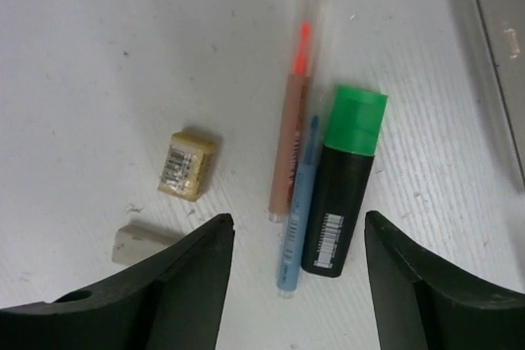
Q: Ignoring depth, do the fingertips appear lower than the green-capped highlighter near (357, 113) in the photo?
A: yes
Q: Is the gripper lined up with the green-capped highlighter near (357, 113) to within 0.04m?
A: yes
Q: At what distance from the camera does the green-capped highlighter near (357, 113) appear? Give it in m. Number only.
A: 0.195
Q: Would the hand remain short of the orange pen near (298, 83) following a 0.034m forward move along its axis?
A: yes
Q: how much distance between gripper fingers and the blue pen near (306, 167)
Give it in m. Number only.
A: 0.063
